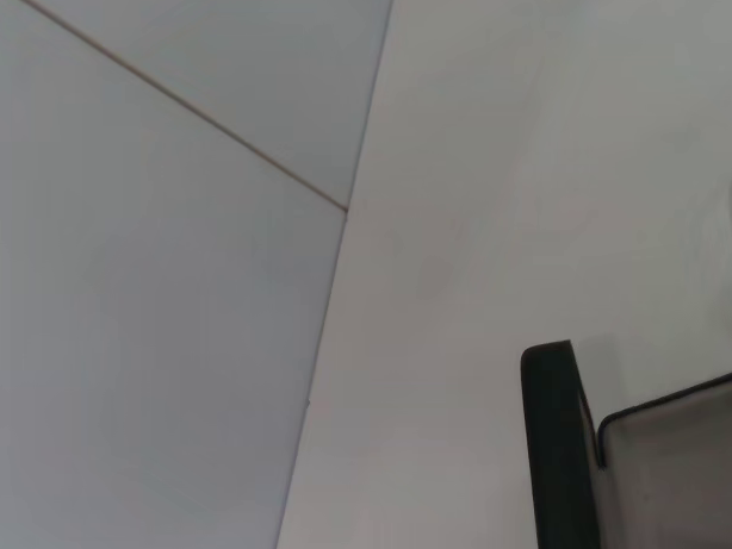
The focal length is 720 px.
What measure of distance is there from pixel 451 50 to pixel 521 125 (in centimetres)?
10.8

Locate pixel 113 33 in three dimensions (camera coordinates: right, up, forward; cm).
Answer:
(-13.3, 12.8, 38.8)

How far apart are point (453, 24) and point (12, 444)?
1.184 feet

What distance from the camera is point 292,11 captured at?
0.487m

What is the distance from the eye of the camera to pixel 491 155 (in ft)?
1.316

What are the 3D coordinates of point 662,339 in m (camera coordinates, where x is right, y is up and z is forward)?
(0.114, -0.025, 0.283)

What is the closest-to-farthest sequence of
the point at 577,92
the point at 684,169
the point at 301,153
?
1. the point at 684,169
2. the point at 577,92
3. the point at 301,153

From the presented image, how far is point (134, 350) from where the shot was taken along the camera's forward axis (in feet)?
1.163

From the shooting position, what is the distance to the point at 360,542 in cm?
35.7

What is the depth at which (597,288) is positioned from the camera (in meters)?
0.315

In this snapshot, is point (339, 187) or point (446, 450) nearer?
point (446, 450)

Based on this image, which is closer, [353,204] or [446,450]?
[446,450]

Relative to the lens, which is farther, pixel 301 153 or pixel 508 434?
pixel 301 153

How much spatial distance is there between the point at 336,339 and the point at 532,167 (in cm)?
15.3

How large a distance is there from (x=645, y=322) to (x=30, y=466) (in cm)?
26.2

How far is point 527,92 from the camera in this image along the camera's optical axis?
40.0 cm

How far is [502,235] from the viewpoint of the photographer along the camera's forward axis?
371mm

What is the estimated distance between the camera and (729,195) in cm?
28.4

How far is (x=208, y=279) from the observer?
393 millimetres

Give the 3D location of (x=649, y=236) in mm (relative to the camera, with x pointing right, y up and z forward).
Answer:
(118, 16, 305)

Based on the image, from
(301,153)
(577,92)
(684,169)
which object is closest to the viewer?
(684,169)

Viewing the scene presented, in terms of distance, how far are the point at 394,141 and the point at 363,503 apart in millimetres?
235

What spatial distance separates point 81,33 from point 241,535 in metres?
0.270
